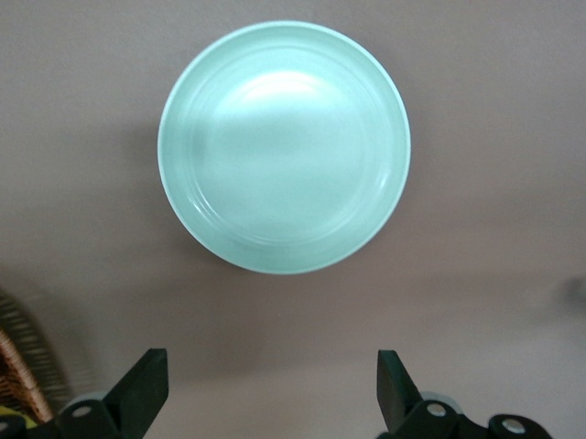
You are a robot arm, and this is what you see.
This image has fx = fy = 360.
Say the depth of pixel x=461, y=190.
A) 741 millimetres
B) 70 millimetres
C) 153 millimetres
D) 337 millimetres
D
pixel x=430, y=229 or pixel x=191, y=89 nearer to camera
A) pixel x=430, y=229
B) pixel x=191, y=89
B
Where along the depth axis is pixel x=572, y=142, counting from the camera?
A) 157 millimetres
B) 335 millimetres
B
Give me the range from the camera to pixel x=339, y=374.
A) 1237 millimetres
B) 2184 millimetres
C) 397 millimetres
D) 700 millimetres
C
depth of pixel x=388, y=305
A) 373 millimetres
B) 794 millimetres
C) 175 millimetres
A
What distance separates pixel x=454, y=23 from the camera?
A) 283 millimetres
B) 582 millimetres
A
